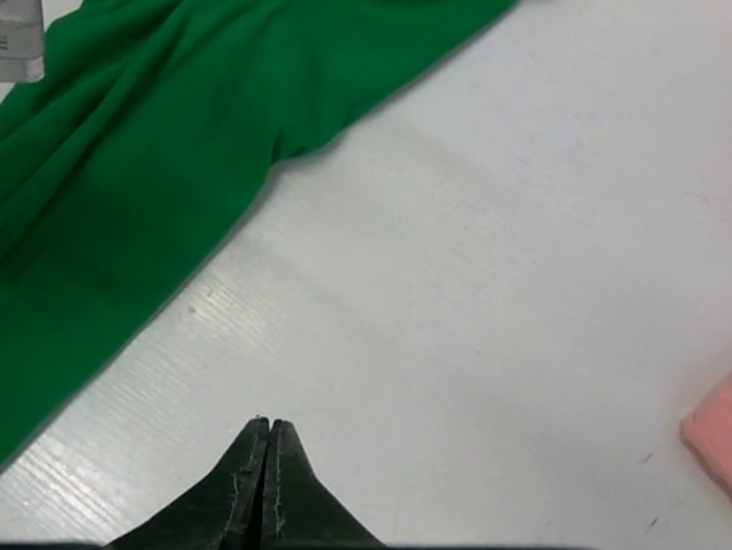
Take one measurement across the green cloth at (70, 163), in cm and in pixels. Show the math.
Physical size ≈ 14.7 cm
Opposite edges: (10, 97), (180, 284)
Apparent size = sqrt((180 - 10)^2 + (284 - 97)^2) = 253 px
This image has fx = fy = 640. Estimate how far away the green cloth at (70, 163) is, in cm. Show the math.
Depth = focal length * physical size / apparent size = 640 * 14.7 / 253 = 37.2 cm
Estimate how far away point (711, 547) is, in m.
0.35
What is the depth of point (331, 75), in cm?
37.0
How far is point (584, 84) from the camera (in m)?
0.38
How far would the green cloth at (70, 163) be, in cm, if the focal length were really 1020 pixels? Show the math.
Depth = focal length * physical size / apparent size = 1020 * 14.7 / 253 = 59.3 cm
